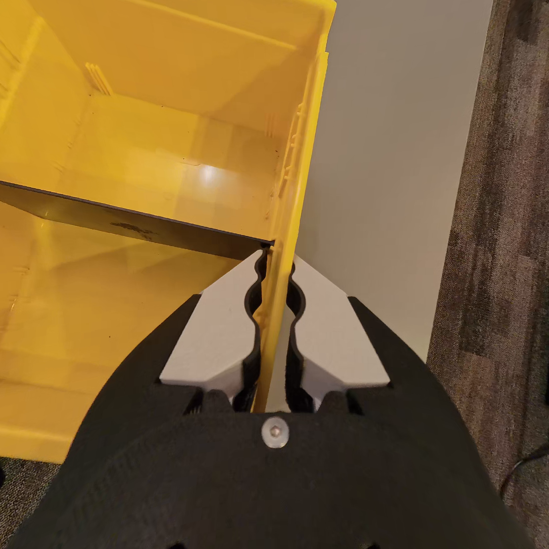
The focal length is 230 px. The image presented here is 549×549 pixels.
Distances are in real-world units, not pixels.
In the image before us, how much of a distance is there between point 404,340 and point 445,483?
19.9 cm

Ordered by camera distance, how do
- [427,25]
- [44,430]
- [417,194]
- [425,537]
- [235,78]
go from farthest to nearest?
[427,25]
[417,194]
[235,78]
[44,430]
[425,537]

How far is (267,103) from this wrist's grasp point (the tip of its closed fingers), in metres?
0.140

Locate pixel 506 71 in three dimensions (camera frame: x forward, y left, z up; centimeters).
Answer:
(118.4, -119.1, 104.1)

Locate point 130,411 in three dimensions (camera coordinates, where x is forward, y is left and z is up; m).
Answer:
(0.057, 0.035, -0.034)

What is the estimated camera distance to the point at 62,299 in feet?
0.616

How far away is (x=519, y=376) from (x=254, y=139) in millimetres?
1417

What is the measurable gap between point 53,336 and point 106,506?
8.17 inches

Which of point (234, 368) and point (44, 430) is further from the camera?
point (44, 430)

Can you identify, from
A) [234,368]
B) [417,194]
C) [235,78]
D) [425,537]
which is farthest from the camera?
[417,194]

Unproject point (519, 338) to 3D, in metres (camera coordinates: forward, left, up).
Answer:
(0.998, -1.061, -0.278)

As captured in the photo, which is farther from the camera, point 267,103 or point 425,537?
point 267,103

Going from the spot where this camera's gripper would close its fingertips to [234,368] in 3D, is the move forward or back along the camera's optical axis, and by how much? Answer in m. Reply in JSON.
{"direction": "back", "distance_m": 0.085}

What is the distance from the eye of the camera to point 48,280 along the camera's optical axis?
7.41 inches

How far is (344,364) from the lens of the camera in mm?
68

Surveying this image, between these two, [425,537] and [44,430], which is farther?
[44,430]

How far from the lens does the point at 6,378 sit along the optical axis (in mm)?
178

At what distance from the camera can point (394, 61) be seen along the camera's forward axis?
0.857 feet

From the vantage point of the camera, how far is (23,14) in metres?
0.153

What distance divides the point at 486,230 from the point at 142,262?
4.548 feet

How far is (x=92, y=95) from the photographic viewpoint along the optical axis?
20.8cm

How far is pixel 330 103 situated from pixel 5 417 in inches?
14.43

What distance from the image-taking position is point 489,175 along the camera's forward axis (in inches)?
42.81

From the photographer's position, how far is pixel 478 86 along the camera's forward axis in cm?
115.0

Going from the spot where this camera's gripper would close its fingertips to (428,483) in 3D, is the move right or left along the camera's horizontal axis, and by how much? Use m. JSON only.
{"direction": "right", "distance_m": 0.028}

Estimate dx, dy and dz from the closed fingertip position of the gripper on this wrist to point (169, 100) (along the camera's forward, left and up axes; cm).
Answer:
(5.8, 9.7, 14.4)

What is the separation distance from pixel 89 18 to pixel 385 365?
10.90 inches
